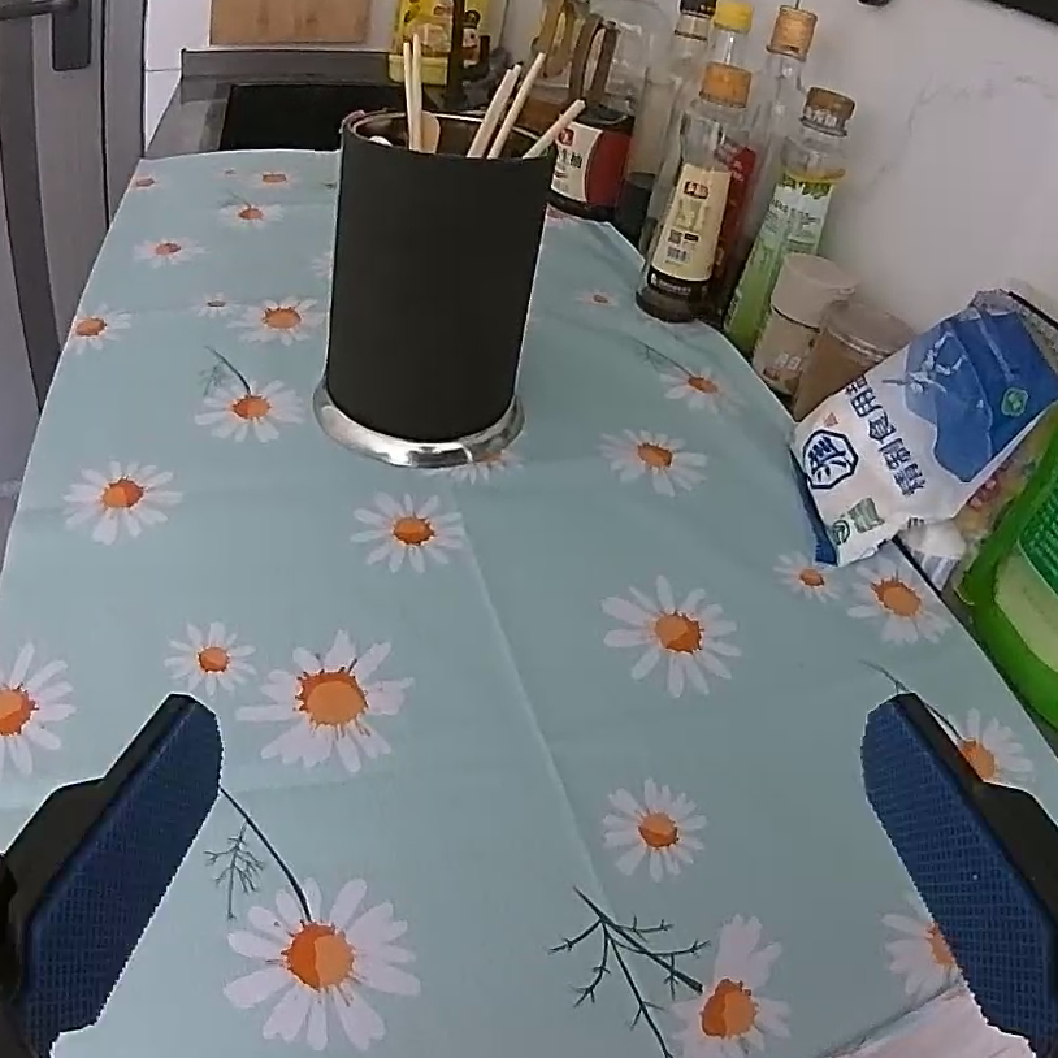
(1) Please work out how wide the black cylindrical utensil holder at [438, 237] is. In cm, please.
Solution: about 9.9cm
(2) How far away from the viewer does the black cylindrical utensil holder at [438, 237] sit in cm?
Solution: about 35.2cm
